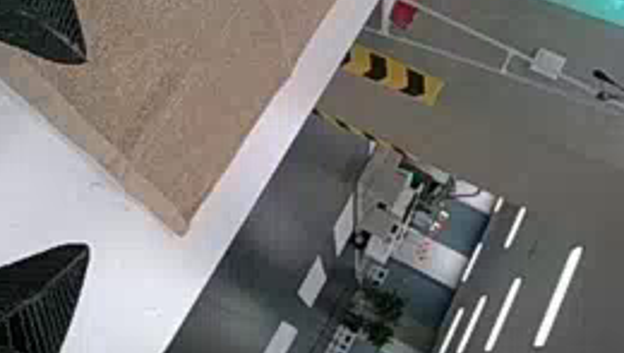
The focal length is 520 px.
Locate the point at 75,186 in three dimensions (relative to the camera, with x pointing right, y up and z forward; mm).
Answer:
(-160, -6, 342)

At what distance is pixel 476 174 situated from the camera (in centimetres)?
282.7

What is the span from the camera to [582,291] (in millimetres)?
5602

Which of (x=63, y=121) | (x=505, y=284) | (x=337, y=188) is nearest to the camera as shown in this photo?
(x=63, y=121)

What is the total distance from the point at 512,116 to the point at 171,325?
2003mm

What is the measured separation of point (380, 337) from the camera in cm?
1418.4

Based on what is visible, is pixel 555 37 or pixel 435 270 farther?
pixel 435 270

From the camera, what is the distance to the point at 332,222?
6.607 meters

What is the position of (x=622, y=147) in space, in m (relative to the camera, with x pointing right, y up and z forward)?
(1.253, 0.120, 2.184)

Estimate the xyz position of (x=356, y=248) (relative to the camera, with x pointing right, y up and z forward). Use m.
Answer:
(0.816, -1.350, 10.021)

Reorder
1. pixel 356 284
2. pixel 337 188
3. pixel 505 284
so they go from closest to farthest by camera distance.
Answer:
pixel 337 188 → pixel 505 284 → pixel 356 284

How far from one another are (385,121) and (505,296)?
23.619ft

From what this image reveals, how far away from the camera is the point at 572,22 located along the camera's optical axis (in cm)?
240.5

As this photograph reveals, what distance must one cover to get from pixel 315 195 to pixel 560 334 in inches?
117.63

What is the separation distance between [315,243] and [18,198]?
585.3 cm

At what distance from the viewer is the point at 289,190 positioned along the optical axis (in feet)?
13.390

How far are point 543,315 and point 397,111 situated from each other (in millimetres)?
4851

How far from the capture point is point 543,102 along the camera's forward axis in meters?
2.273

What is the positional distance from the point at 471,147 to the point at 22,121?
8.175ft

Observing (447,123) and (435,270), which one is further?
(435,270)

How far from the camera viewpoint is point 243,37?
445mm

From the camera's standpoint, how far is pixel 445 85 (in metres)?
2.344

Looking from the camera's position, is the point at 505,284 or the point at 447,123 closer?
the point at 447,123
